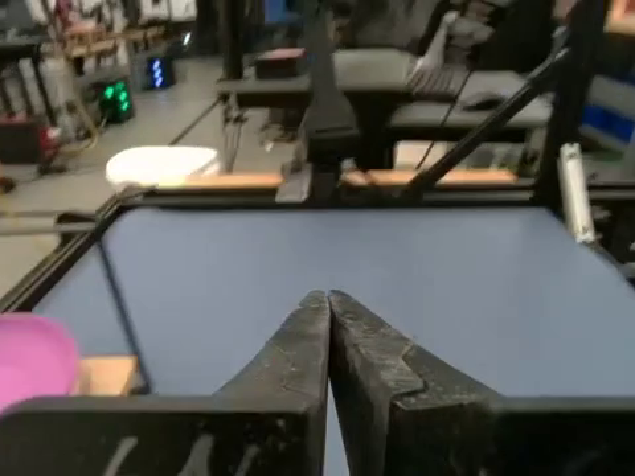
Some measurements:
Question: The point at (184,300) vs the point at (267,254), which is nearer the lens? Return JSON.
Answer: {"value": "point at (184,300)"}

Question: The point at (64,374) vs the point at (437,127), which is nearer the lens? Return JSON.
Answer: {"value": "point at (64,374)"}

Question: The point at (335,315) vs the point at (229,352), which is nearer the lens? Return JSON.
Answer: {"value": "point at (335,315)"}

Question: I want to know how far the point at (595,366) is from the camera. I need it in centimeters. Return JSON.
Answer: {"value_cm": 41.4}

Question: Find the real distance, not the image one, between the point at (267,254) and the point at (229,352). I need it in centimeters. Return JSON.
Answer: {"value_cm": 19.7}

